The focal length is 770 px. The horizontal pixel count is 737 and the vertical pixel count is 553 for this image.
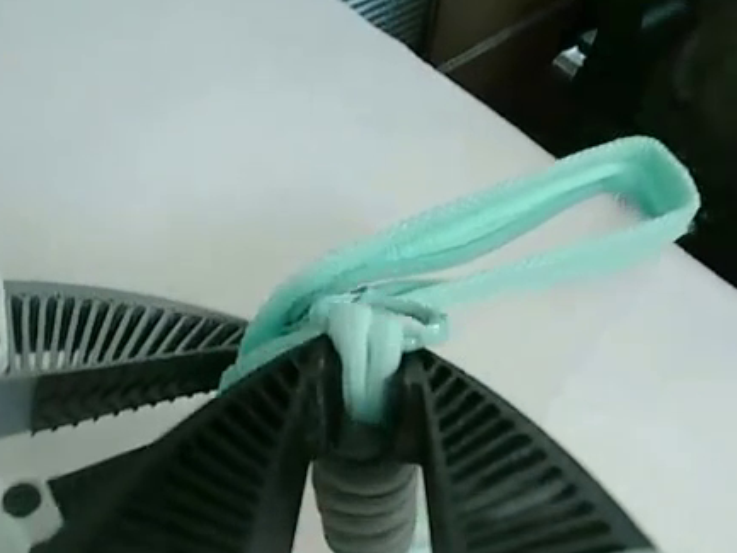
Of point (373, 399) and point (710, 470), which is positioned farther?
point (710, 470)

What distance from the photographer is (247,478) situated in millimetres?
99

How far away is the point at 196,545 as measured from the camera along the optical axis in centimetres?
8.8

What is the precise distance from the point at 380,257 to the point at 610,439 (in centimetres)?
28.6

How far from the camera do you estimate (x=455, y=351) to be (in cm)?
39.7

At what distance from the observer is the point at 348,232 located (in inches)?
16.72

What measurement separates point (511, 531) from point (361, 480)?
0.047 m

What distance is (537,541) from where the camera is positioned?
0.086 m

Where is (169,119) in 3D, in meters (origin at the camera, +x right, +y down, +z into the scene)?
(-0.114, -0.090, 0.443)

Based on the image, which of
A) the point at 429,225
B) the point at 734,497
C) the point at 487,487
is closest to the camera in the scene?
the point at 487,487

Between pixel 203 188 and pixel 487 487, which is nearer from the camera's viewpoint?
pixel 487 487

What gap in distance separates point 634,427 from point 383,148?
0.700 feet

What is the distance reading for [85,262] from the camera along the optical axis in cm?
38.2

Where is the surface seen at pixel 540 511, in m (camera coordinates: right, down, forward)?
(0.020, 0.027, 0.091)

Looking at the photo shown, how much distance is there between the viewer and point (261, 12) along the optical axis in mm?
511

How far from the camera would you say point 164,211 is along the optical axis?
40.7 cm

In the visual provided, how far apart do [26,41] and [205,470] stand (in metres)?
0.431

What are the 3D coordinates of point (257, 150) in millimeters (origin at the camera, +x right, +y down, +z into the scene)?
(-64, -73, 444)

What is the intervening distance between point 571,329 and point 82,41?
334 mm

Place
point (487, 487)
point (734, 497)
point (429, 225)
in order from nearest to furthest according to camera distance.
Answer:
point (487, 487) < point (429, 225) < point (734, 497)

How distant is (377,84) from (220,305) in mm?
196

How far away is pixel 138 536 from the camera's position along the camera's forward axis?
8.8cm

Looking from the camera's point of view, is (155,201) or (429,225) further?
(155,201)
